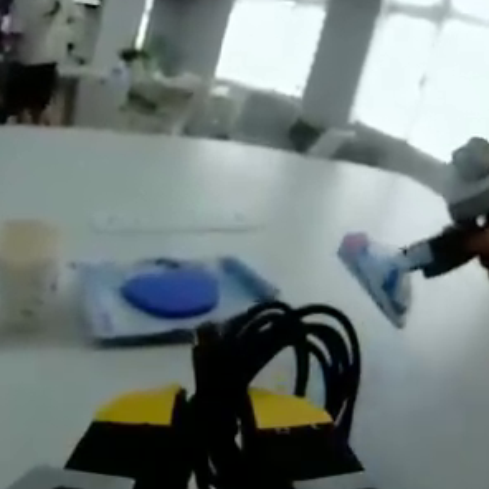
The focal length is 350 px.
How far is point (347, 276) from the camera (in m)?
0.524
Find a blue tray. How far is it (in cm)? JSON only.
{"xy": [99, 296], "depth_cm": 32.7}
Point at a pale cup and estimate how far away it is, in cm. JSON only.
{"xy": [27, 266], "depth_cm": 24.7}
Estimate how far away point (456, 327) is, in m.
0.458
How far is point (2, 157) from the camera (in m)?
0.616
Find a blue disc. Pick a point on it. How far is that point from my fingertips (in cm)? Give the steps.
Where the fingertips would meet: pixel (202, 375), depth ≈ 12.4 cm
Blue disc: pixel (169, 291), depth ≈ 36.6 cm
Ahead = object depth - fingertip depth = 36.6 - 12.4 = 24.2 cm
Right of the fingertips ≈ -4.0 cm
Down from the fingertips ≈ 0.4 cm
Distance = sqrt(ahead^2 + right^2 + down^2) = sqrt(24.2^2 + (-4.0)^2 + 0.4^2) = 24.5 cm
